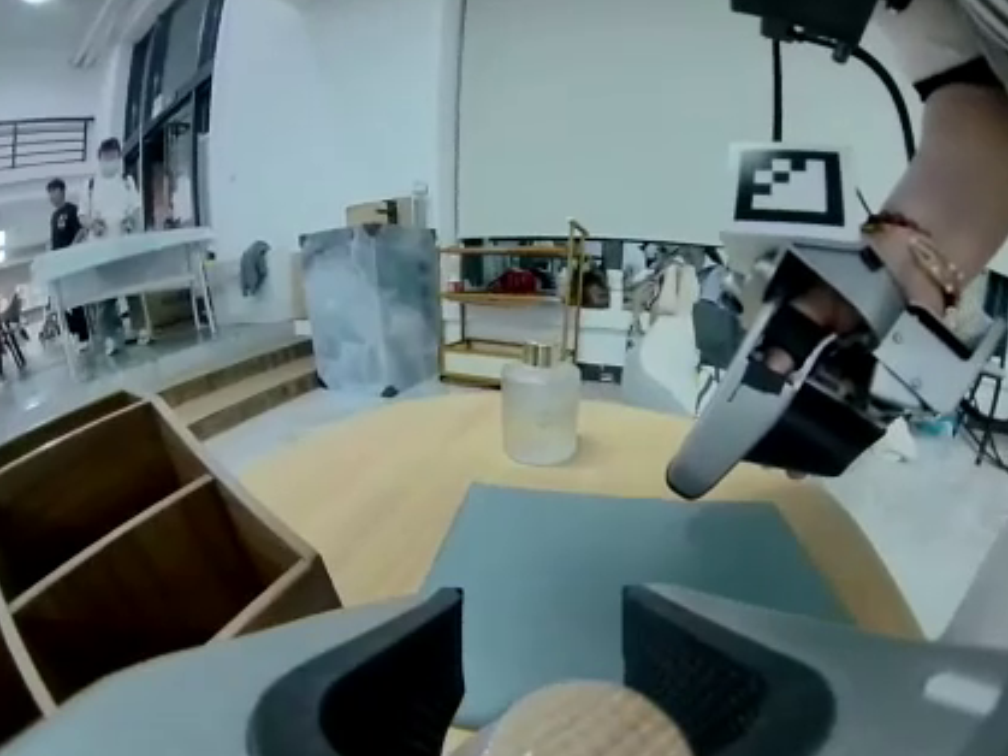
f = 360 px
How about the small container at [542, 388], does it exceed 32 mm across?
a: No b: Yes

b

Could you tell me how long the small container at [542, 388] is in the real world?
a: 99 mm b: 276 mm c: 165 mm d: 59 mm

a

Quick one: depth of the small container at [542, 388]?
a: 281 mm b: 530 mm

a

